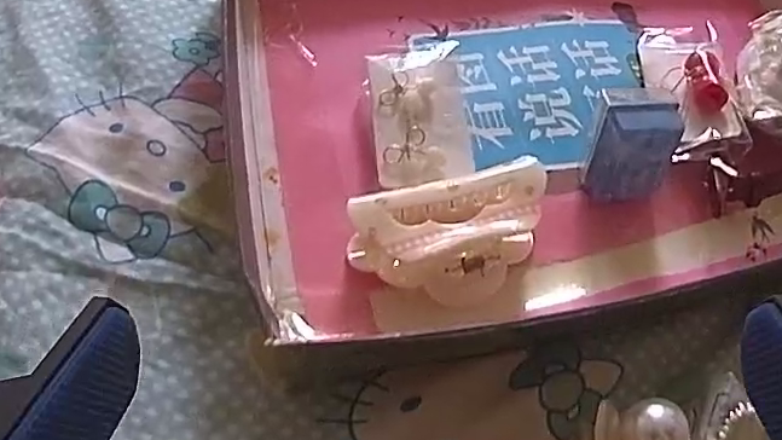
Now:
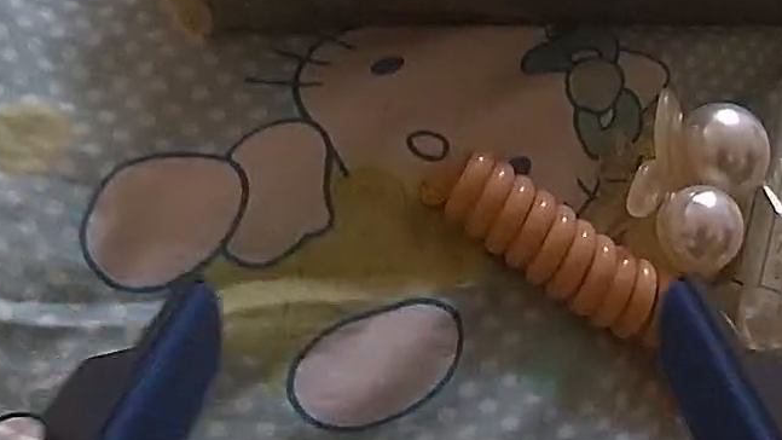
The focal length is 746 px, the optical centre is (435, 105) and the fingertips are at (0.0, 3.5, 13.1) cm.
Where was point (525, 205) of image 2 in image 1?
out of view
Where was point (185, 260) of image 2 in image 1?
out of view
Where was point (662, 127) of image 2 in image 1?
[602, 428]
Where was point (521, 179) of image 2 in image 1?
out of view
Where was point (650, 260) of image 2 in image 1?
out of view
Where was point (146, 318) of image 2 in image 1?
out of view
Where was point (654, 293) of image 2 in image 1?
out of view
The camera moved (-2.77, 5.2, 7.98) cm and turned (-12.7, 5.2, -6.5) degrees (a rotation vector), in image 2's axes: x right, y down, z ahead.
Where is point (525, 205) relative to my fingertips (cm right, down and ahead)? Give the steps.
Same point in image 1: out of view, so can't triangulate
Estimated depth ~ 15.3 cm
Right of the camera = (x - centre x) * depth / focal length = (525 - 435) * 15.3 / 746 = 1.8 cm
Down from the camera = (y - centre y) * depth / focal length = (205 - 105) * 15.3 / 746 = 2.1 cm
Offset = (right, down, depth) - fingertips = (1.8, 2.1, 15.3) - (0.0, 3.5, 13.1) = (1.8, -1.4, 2.2) cm
Between the fingers? no
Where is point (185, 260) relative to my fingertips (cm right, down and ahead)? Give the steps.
Same point in image 1: out of view, so can't triangulate
Estimated depth ~ 13.9 cm
Right of the camera ~ -4.9 cm
Down from the camera ~ 3.0 cm
Offset = (right, down, depth) - fingertips = (-4.9, 3.0, 13.9) - (0.0, 3.5, 13.1) = (-4.9, -0.5, 0.8) cm
Between the fingers? maybe
